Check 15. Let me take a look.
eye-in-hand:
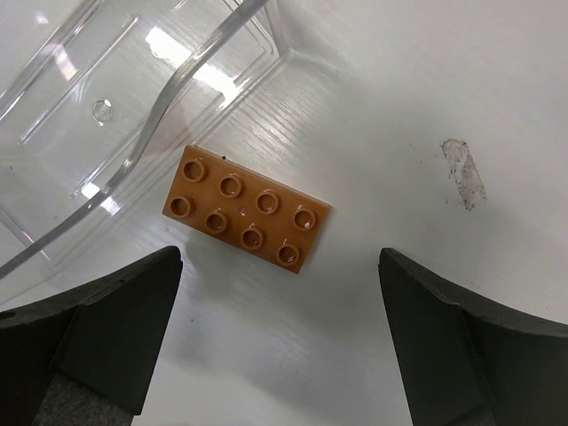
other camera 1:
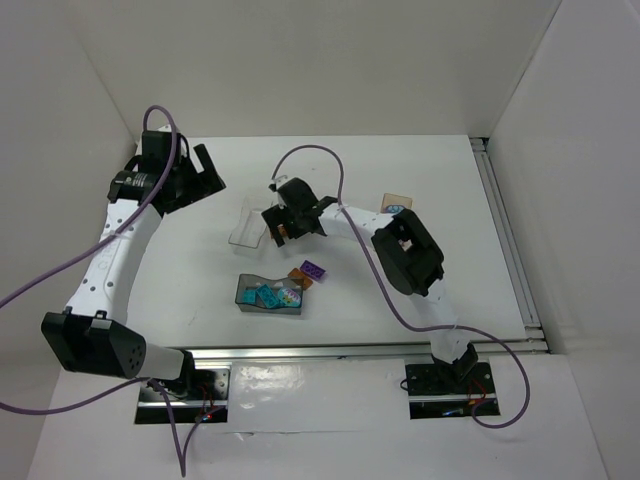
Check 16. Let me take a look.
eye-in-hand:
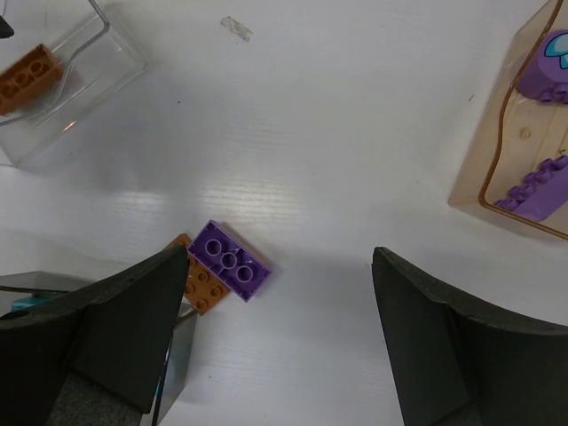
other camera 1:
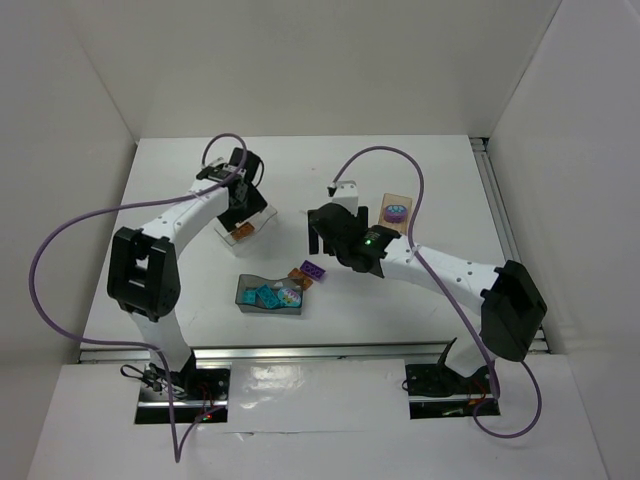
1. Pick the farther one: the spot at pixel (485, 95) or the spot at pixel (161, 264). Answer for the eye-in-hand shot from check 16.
The spot at pixel (485, 95).
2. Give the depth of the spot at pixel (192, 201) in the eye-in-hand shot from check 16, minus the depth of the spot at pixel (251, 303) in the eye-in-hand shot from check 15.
13.7 cm.
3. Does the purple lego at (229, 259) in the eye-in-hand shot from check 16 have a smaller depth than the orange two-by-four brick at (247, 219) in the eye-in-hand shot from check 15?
No.
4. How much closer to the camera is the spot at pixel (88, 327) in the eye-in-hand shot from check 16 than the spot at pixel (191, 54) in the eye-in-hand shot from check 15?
6.3 cm.
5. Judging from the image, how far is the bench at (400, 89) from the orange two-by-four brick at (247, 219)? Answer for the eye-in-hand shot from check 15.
8.1 cm.
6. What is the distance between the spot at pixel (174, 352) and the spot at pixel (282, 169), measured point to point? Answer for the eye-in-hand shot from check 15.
10.3 cm.
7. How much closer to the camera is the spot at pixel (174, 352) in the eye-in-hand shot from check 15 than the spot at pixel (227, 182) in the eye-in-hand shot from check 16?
12.6 cm.
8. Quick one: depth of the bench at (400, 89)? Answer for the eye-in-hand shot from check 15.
13.6 cm.
